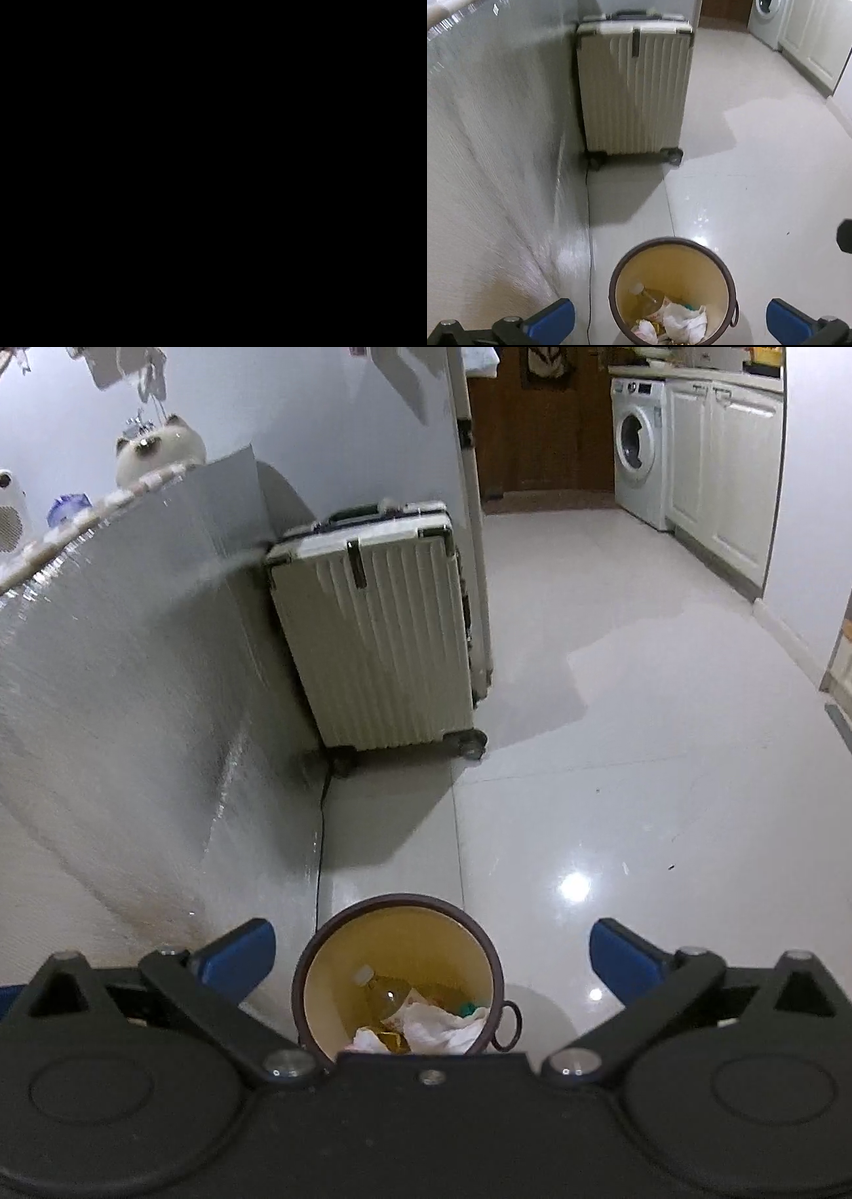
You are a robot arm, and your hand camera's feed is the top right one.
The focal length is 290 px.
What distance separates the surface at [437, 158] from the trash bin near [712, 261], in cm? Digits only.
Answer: 53.8
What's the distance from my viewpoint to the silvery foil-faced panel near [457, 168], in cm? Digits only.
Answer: 18.4
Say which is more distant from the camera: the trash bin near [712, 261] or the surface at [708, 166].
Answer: surface at [708, 166]
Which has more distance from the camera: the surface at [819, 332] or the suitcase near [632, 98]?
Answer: suitcase near [632, 98]
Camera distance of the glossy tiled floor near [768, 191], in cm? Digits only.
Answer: 105.1
